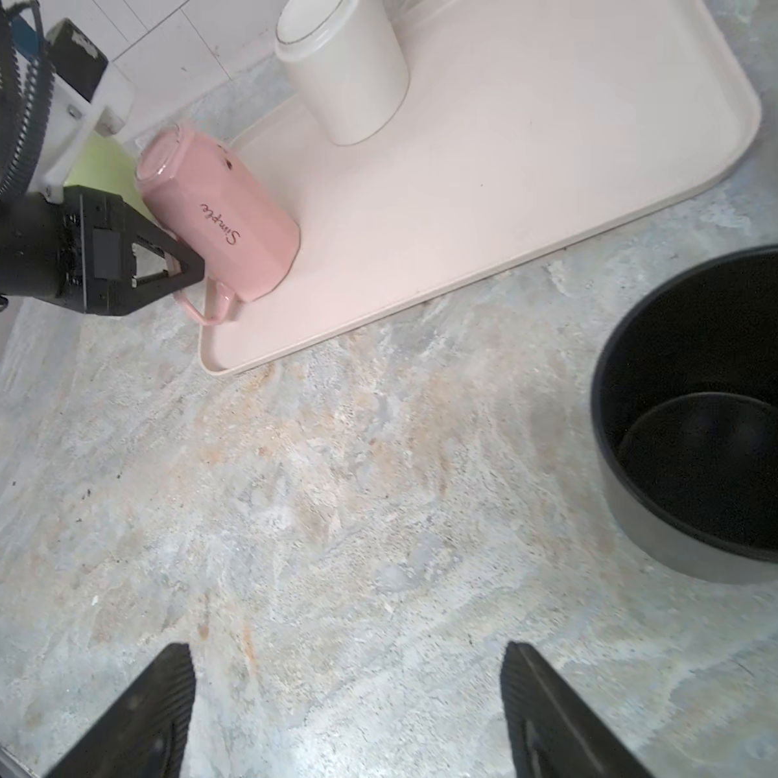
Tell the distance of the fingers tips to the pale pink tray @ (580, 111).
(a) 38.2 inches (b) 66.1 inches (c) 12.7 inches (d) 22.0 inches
(c)
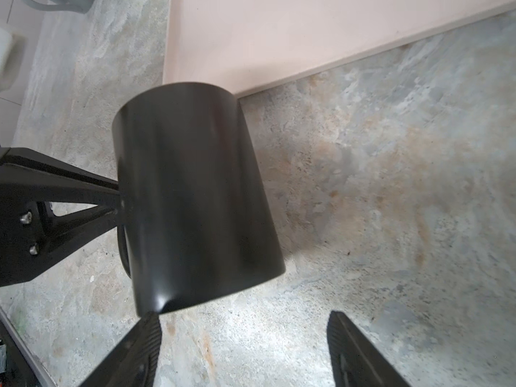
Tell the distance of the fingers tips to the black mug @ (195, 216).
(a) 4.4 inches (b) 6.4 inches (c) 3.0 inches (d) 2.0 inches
(d)
